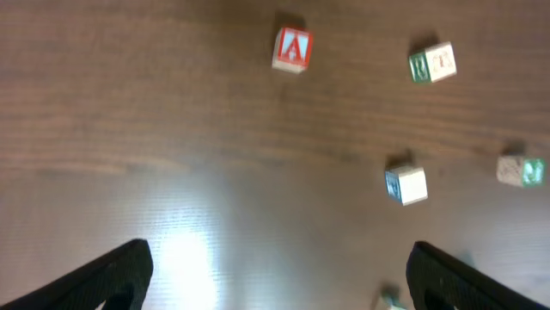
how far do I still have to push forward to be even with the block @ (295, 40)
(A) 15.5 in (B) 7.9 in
(B) 7.9 in
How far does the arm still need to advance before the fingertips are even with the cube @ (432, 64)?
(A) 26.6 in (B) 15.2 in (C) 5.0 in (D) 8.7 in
(D) 8.7 in
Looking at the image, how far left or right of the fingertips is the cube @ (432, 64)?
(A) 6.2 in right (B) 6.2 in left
(A) 6.2 in right
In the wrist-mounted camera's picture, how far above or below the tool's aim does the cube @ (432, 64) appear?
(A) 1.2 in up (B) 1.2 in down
(A) 1.2 in up
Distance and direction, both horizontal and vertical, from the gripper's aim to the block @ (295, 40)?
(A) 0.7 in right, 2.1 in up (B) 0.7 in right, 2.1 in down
(A) 0.7 in right, 2.1 in up
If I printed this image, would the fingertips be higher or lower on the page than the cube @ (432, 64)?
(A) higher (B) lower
(B) lower
